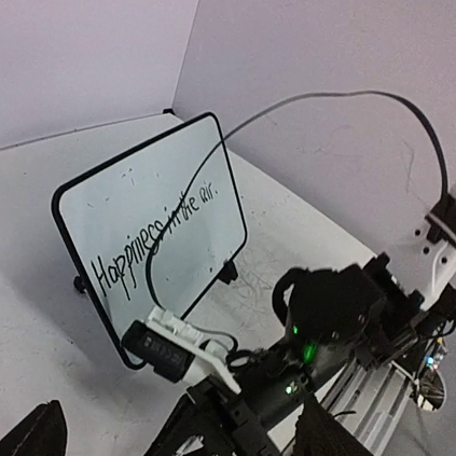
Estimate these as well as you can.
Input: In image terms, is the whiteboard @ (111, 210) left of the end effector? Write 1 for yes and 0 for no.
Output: 1
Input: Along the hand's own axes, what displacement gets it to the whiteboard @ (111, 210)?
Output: 7.0 cm left, 4.1 cm down and 26.4 cm forward
